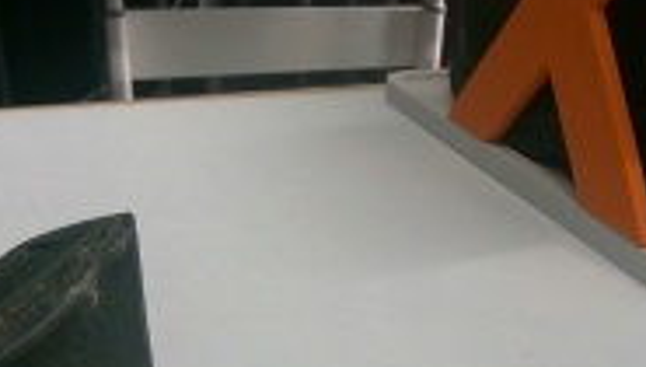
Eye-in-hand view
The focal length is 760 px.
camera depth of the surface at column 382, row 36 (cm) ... 193
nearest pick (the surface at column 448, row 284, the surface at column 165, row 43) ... surface at column 448, row 284
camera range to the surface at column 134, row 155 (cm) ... 35
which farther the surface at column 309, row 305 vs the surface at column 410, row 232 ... surface at column 410, row 232
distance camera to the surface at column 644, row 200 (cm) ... 26
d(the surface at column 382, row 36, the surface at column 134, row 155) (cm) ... 163
